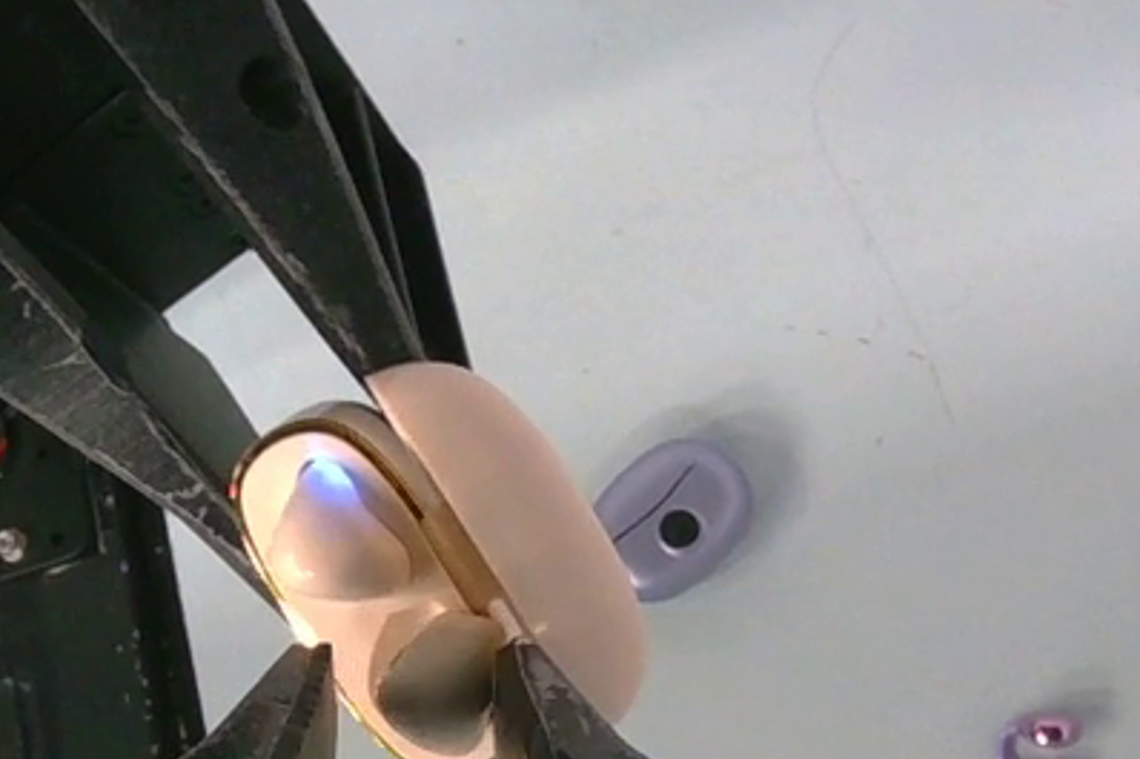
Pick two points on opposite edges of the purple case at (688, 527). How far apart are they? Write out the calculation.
Actual size ≈ 4.9 cm
Edge pixels: (650, 453), (712, 573)
Apparent size = √((712 - 650)² + (573 - 453)²) = 135 px
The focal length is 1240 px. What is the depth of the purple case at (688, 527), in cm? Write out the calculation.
Depth = focal length · actual size / apparent size = 1240 · 4.9 / 135 = 45.0 cm
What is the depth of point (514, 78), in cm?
52.3
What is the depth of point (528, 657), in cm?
13.3
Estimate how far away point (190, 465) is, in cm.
17.0
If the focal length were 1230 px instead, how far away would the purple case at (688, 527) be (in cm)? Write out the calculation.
Depth = focal length · actual size / apparent size = 1230 · 4.9 / 135 = 44.6 cm
